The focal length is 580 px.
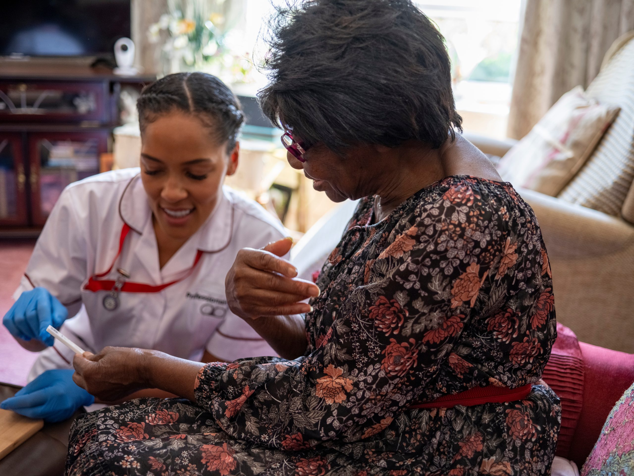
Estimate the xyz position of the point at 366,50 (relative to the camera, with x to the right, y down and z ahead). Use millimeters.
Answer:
(69, -260, 812)

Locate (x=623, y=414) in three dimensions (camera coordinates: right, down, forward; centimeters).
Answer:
(49, 29, 94)

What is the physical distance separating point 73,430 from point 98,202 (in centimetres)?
61

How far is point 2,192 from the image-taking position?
10.5ft

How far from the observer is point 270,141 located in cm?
311

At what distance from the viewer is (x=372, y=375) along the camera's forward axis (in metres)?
0.81

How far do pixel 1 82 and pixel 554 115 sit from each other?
8.97 ft

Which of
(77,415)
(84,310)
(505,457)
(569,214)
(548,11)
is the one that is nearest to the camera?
(505,457)

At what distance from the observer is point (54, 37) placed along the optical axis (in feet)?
11.2

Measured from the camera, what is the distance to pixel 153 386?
1024 mm

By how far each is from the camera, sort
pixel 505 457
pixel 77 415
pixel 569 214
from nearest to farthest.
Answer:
pixel 505 457, pixel 77 415, pixel 569 214

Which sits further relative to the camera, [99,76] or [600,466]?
[99,76]

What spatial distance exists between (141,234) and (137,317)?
0.65 feet

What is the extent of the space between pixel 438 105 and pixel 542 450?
0.54 meters

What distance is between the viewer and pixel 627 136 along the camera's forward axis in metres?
1.94

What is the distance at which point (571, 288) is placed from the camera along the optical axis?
74.2 inches

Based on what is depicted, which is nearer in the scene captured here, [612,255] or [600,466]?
[600,466]

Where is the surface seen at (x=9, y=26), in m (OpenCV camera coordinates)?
(-1.75, -1.20, 3.31)

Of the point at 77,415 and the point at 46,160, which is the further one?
the point at 46,160

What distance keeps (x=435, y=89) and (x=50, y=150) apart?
9.57ft

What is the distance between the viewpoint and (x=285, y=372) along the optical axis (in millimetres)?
896

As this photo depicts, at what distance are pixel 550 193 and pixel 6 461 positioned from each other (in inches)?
73.8

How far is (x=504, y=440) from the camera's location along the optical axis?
856mm
